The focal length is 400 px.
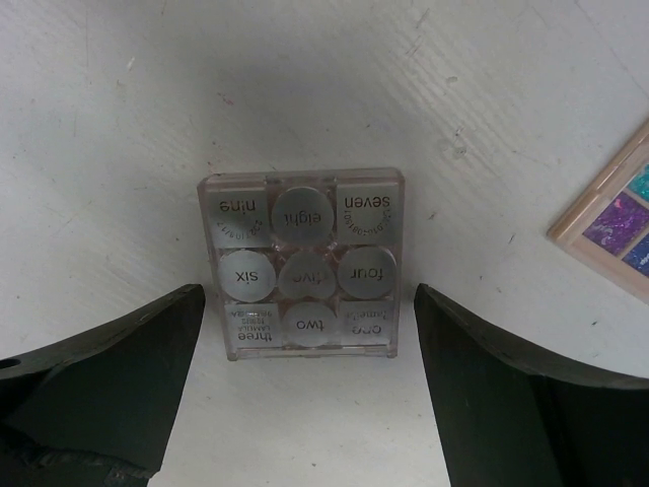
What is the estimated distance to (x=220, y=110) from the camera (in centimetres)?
12.3

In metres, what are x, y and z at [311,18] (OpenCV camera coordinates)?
(-0.004, -0.065, 0.112)

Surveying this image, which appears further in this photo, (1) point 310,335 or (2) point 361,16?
(1) point 310,335

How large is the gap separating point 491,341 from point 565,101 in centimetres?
8.0

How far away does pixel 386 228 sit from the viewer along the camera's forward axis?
5.01 inches

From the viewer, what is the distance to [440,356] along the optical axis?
119mm

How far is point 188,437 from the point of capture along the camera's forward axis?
185mm

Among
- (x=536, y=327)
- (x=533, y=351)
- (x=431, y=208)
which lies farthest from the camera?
(x=536, y=327)

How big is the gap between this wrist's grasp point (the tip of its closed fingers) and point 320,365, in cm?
3.6

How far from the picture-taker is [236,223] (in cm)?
13.0

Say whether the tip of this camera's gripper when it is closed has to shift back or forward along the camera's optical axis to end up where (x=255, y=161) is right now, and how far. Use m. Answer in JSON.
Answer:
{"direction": "back", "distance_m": 0.020}

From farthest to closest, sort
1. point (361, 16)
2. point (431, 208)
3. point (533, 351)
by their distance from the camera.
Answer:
point (431, 208)
point (361, 16)
point (533, 351)

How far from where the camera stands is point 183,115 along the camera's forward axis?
124 millimetres

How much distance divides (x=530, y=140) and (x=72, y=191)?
0.501 feet

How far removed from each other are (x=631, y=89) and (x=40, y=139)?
7.29 inches

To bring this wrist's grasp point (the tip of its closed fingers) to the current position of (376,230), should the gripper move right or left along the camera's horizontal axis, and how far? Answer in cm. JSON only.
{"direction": "right", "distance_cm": 2.3}

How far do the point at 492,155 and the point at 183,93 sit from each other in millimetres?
99

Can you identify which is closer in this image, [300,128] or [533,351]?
[533,351]

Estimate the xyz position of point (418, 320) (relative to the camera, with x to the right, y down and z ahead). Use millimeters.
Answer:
(34, 26, 146)

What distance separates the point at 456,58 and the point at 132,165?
0.11 meters

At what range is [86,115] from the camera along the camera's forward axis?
124 millimetres

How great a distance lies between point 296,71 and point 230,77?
0.02 metres

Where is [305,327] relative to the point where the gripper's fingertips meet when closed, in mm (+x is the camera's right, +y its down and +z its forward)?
(-1, 12, -5)

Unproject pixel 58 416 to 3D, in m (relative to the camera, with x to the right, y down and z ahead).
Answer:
(-0.047, 0.029, 0.069)

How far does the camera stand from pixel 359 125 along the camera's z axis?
0.12 metres

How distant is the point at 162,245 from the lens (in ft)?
0.47

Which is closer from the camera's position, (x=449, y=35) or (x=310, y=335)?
(x=449, y=35)
